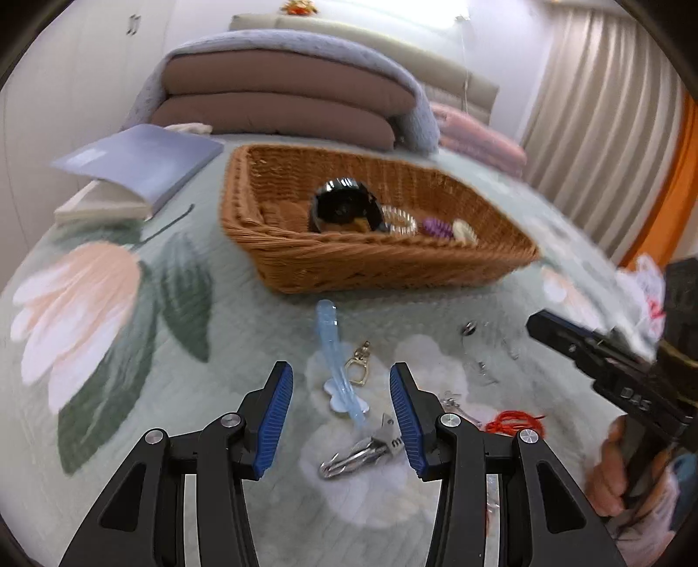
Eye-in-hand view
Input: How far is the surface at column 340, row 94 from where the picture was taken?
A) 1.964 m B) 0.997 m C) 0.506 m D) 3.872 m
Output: C
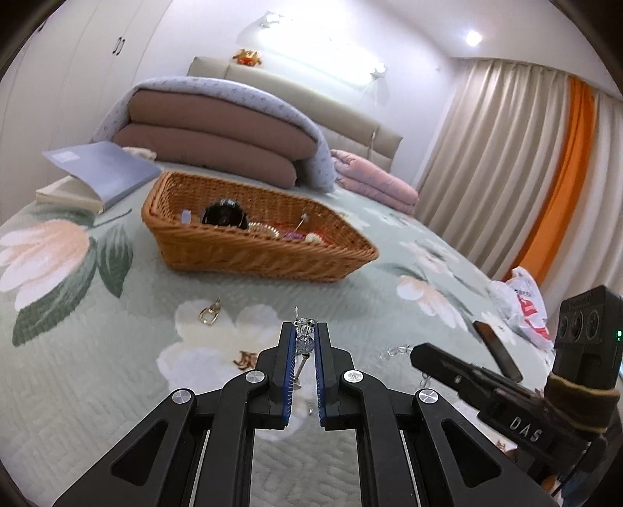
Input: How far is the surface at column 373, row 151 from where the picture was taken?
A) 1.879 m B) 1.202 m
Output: A
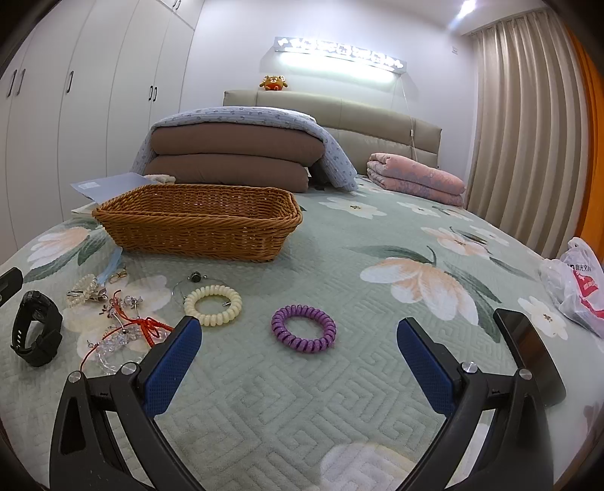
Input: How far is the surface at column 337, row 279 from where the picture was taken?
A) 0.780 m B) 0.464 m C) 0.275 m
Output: C
